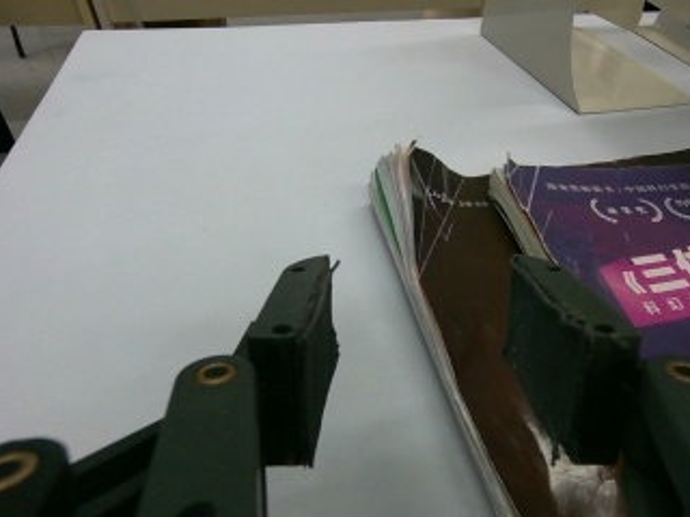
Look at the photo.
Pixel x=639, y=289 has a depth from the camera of 14.2 cm.
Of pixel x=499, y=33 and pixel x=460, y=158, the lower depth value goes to pixel x=460, y=158.
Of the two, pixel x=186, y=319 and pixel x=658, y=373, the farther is pixel x=186, y=319.
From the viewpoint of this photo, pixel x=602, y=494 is 10.8 cm away.
